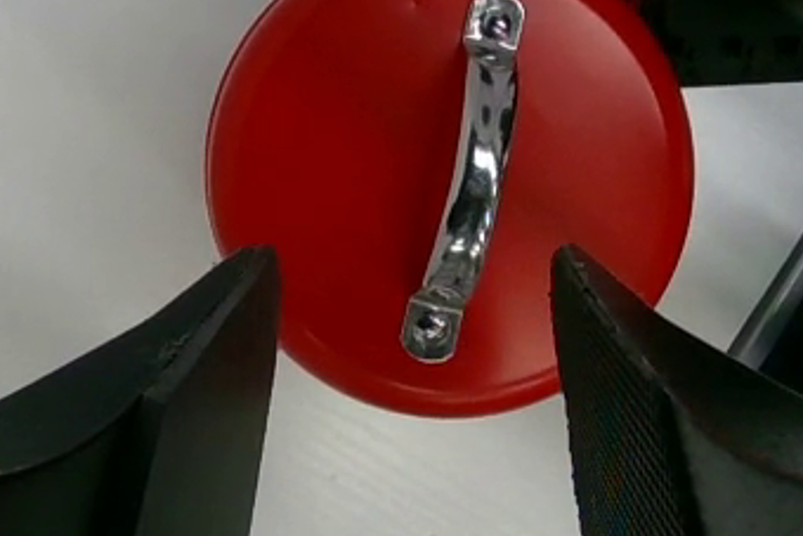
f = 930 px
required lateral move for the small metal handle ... Right.
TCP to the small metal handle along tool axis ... 3.0 centimeters.
